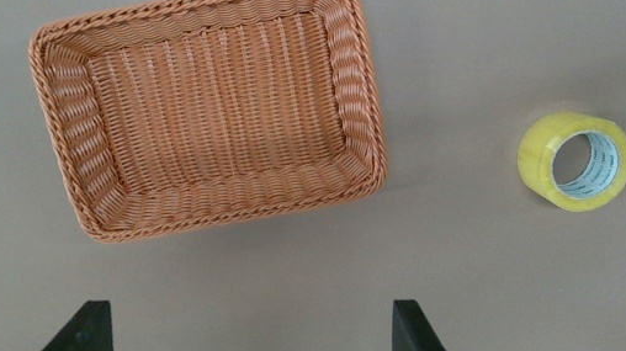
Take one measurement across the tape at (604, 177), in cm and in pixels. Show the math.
Actual size ≈ 10.6 cm
Edges: (559, 206), (589, 116)
Size in pixels = √((589 - 559)² + (206 - 116)²) = 95 px
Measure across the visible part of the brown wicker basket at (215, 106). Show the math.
Actual size ≈ 34.1 cm
Edges: (52, 140), (373, 76)
Size in pixels = √((373 - 52)² + (140 - 76)²) = 327 px
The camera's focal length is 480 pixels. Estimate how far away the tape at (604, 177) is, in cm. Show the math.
Distance from the camera = focal length × actual size / size in pixels = 480 × 10.6 / 95 = 53.6 cm
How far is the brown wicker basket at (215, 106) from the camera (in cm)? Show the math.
Distance from the camera = focal length × actual size / size in pixels = 480 × 34.1 / 327 = 50.1 cm
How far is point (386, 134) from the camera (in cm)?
56.3
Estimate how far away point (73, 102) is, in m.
0.52
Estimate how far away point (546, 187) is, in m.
0.54
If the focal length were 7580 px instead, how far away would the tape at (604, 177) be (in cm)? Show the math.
Distance from the camera = focal length × actual size / size in pixels = 7580 × 10.6 / 95 = 845.8 cm
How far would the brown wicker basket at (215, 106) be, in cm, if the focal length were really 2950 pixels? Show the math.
Distance from the camera = focal length × actual size / size in pixels = 2950 × 34.1 / 327 = 307.6 cm
